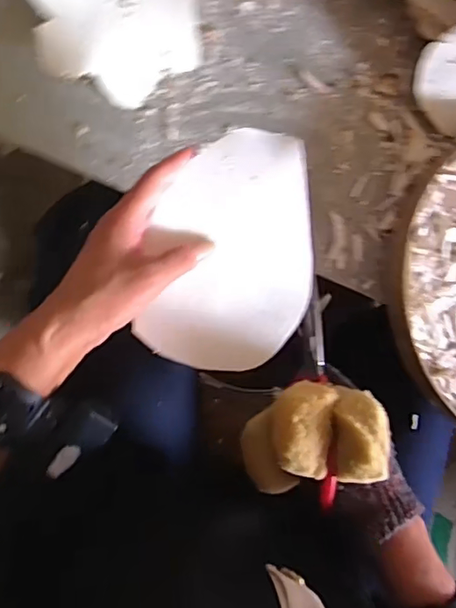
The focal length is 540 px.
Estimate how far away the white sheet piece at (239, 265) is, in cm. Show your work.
Edge pixels: (228, 130), (228, 373)
Real span ≈ 17.4 cm
Apparent span = 373 − 130 = 243 px
Distance = focal length × real span / apparent span = 540 × 17.4 / 243 = 38.7 cm
